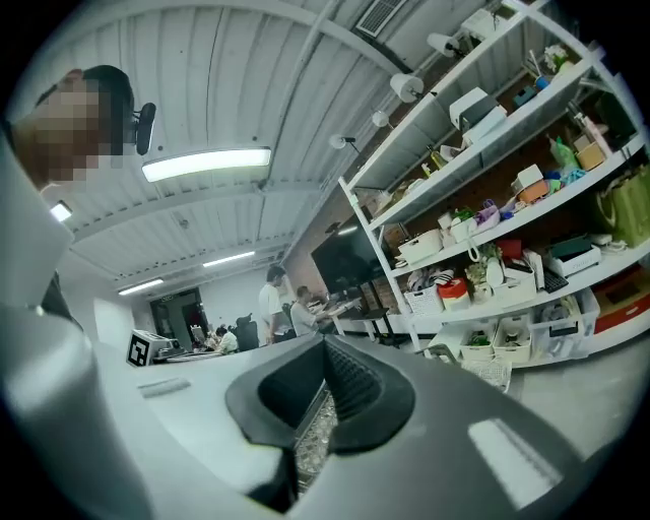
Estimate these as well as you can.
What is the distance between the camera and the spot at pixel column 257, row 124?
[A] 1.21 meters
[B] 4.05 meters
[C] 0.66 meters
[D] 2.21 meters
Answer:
A
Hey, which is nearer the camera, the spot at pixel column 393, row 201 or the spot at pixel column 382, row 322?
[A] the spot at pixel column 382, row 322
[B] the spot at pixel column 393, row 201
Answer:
B
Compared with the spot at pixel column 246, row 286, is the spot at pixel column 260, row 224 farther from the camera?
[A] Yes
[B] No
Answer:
B
